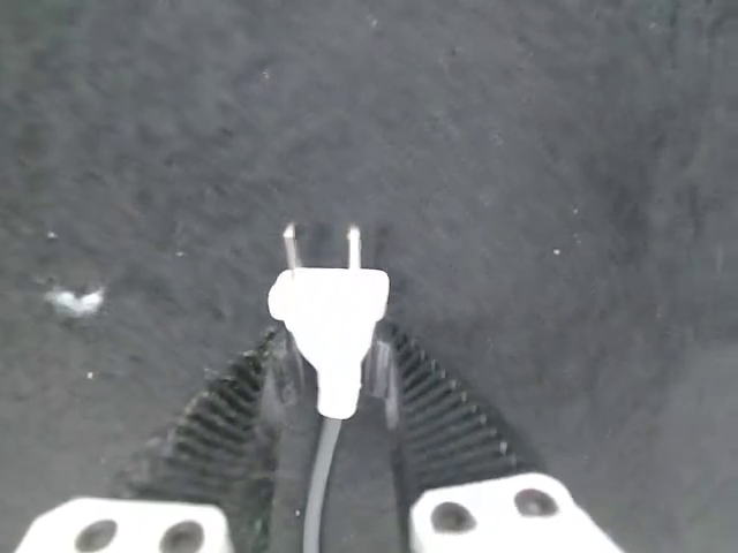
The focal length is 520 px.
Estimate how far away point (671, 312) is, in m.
0.133
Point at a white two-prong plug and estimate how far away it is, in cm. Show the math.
Location: (331, 308)
Endpoints: (268, 303), (373, 330)
Span in pixels = √((373 - 268)² + (330 - 303)²) = 108 px
Actual span ≈ 2.4 cm
Depth = focal length × actual span / span in pixels = 520 × 2.4 / 108 = 11.6 cm
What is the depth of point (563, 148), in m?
0.113
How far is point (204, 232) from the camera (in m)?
0.111
